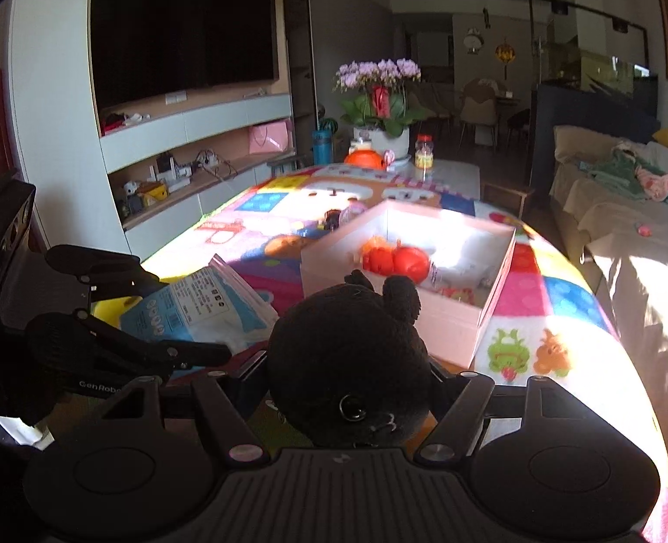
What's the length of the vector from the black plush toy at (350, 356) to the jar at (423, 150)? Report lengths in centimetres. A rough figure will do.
About 136 centimetres.
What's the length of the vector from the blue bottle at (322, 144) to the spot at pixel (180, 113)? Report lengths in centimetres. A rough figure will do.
About 123 centimetres.
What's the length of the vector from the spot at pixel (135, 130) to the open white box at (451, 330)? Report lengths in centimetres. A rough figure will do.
About 183 centimetres.
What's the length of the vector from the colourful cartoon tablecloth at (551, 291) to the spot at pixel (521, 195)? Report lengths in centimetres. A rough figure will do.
About 153 centimetres.
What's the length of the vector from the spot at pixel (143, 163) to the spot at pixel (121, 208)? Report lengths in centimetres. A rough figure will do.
About 40 centimetres.
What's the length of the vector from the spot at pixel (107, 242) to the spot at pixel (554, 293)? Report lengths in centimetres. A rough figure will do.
About 181 centimetres.
